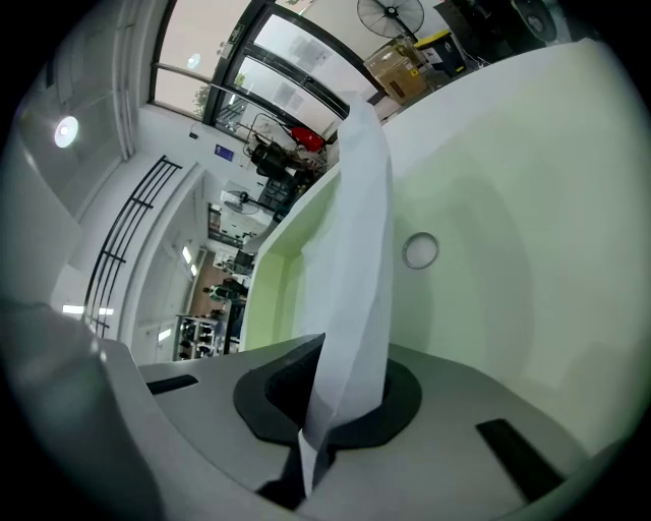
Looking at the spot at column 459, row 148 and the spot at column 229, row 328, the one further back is the spot at column 229, row 328.
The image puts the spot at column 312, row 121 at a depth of 2.4 m.
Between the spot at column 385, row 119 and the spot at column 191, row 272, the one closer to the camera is the spot at column 385, row 119.
